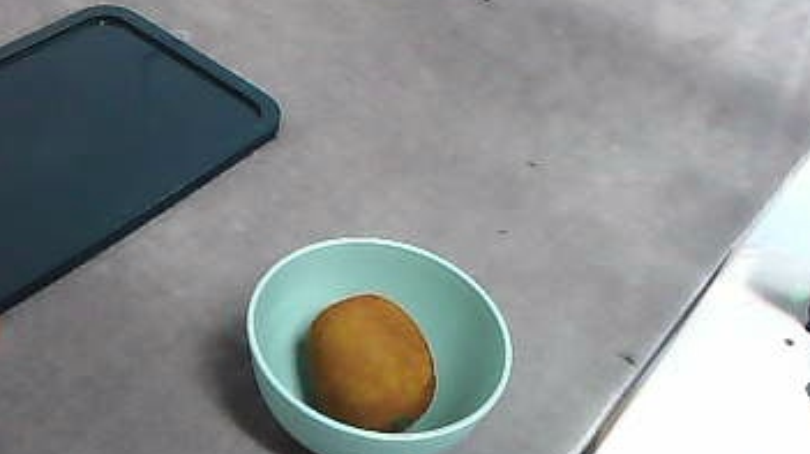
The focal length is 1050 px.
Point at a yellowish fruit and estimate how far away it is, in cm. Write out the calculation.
Pixel: (370, 362)
Opposite edges: (305, 362), (432, 362)
Apparent span = 432 - 305 = 127 px
Physical span ≈ 5.8 cm
Distance from the camera = focal length * physical span / apparent span = 1050 * 5.8 / 127 = 48.0 cm
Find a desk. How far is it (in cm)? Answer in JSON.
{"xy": [513, 12], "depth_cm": 79.3}
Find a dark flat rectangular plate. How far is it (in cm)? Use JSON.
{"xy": [31, 139], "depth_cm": 59.6}
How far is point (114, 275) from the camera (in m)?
0.537
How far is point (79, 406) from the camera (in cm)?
47.7
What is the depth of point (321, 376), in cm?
47.4
